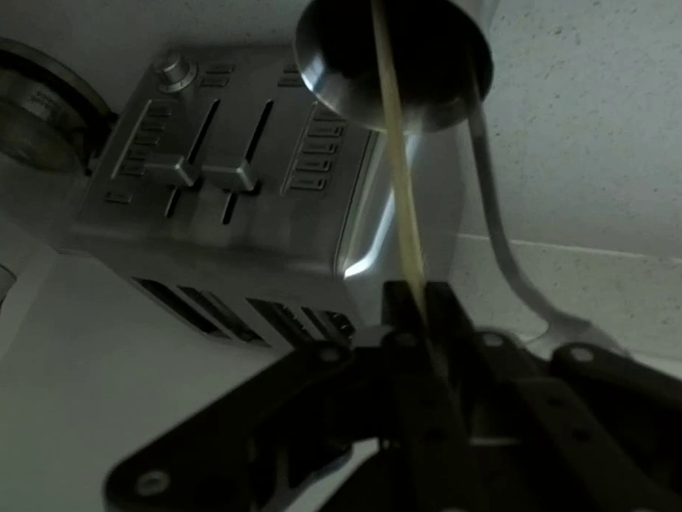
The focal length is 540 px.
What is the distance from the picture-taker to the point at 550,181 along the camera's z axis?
1.614 feet

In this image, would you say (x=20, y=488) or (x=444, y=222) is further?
(x=20, y=488)

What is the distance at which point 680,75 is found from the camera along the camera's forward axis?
1.191 ft

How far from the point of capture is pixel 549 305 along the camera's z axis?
520 millimetres

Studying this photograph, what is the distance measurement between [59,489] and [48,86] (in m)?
0.450

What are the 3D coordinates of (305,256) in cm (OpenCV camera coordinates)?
(-2.2, 0.0, 33.0)

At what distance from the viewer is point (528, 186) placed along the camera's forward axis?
0.507 m

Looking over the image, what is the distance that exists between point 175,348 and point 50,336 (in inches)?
7.90

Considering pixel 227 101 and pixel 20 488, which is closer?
pixel 227 101

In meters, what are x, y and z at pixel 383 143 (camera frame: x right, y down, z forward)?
(0.027, -0.072, 0.345)

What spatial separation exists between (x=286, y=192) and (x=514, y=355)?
0.250 m

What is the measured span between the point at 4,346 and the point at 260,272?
565 mm

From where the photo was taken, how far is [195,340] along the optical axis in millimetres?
639

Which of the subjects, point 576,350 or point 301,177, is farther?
point 301,177

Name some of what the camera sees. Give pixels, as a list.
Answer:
- pale stirrer (401, 176)

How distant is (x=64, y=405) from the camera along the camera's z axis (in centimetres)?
65.6

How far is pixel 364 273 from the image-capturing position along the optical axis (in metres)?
0.333

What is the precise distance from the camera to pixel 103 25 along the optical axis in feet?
1.545
